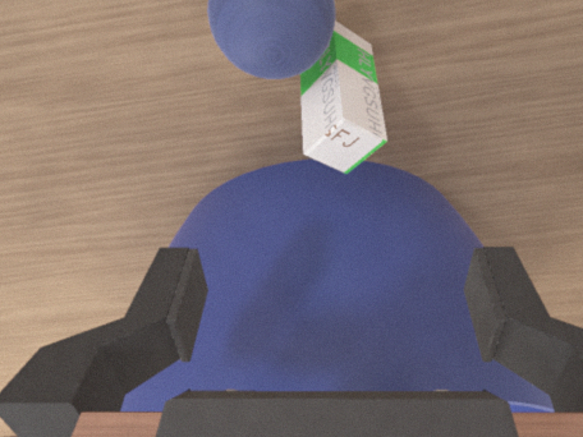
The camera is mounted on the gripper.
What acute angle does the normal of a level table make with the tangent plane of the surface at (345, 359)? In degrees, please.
3 degrees
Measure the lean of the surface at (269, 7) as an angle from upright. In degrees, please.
52 degrees
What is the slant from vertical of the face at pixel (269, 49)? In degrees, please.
83 degrees
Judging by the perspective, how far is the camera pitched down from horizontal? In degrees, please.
33 degrees
